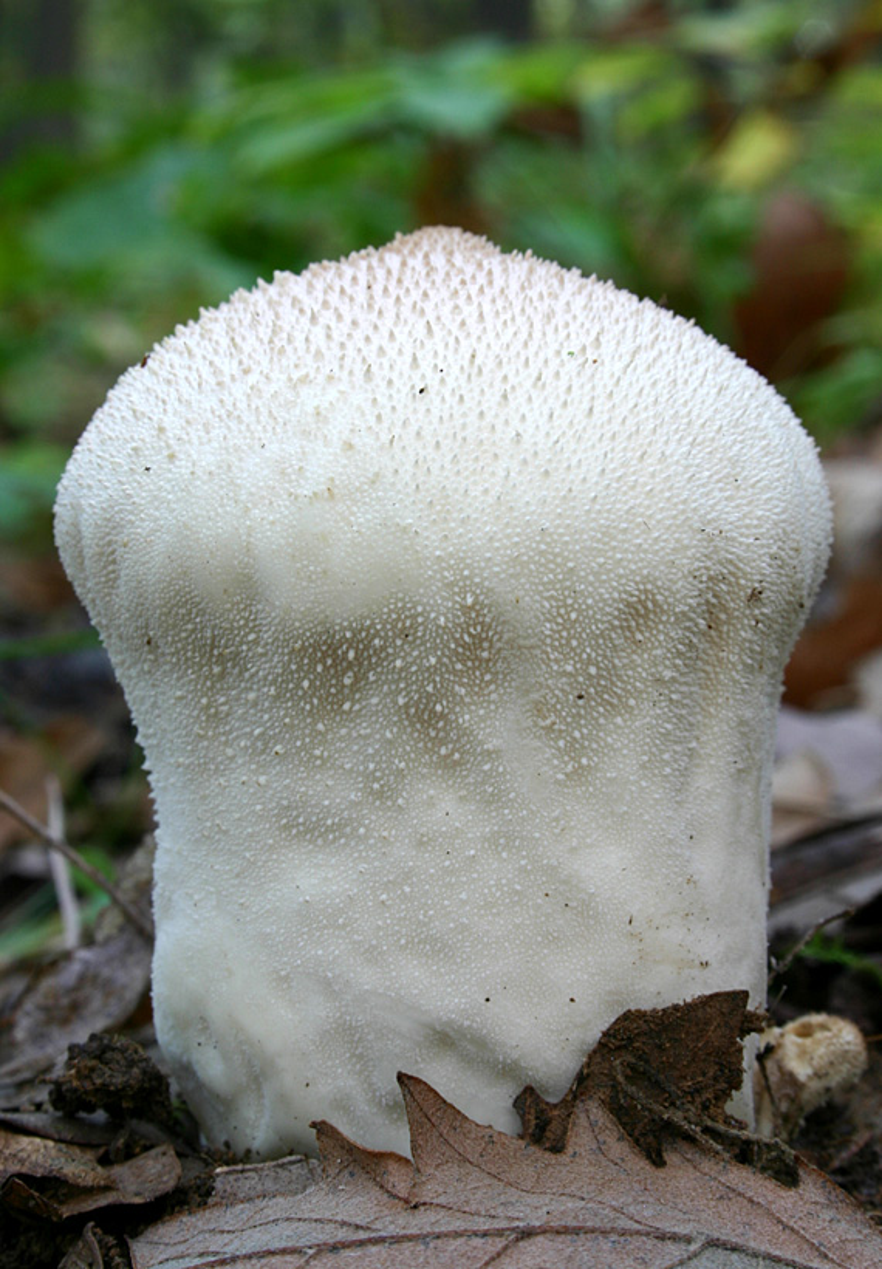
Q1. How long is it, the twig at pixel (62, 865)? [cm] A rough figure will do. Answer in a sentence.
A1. I'd guess 2 cm.

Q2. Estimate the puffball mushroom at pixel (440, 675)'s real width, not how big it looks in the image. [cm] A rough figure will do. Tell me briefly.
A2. Just about 7 cm.

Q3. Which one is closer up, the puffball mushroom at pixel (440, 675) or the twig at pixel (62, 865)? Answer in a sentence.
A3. The puffball mushroom is nearer the lens.

